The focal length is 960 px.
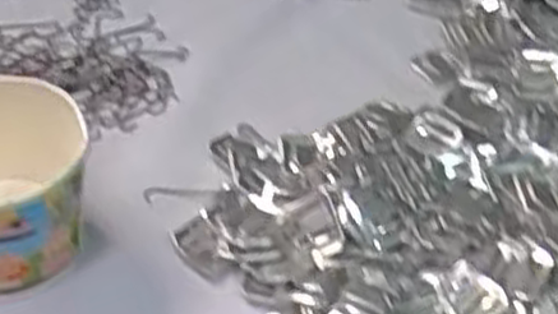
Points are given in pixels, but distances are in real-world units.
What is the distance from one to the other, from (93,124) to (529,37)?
30.2cm

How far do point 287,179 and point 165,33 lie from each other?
173 mm

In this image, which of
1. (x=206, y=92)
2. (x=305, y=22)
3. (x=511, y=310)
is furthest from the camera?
(x=305, y=22)

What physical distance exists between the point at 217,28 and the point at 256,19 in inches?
1.12

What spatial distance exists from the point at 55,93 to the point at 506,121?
27.1cm

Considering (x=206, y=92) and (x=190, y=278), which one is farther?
(x=206, y=92)

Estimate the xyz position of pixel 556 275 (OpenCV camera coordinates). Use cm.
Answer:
(14.0, 5.9, 49.1)

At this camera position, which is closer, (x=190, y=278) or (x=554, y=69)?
(x=190, y=278)

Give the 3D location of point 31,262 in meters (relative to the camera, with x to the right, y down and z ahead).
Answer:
(-0.119, 0.050, 0.464)

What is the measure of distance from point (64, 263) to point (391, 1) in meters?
0.331

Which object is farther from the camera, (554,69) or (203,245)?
(554,69)

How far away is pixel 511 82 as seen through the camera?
2.032 ft

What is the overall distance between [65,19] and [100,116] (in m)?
0.105

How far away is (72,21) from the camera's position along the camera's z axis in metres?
0.655

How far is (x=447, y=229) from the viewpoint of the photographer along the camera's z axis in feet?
1.701

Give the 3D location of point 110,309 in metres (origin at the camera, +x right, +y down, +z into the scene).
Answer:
(-0.083, 0.075, 0.477)

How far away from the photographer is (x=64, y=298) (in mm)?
483

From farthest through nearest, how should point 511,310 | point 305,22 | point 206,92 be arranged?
1. point 305,22
2. point 206,92
3. point 511,310

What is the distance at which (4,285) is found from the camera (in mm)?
468

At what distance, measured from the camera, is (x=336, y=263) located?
493mm

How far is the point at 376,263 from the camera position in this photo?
49.2 cm

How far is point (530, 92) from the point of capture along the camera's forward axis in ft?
2.011

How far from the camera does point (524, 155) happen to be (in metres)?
0.563
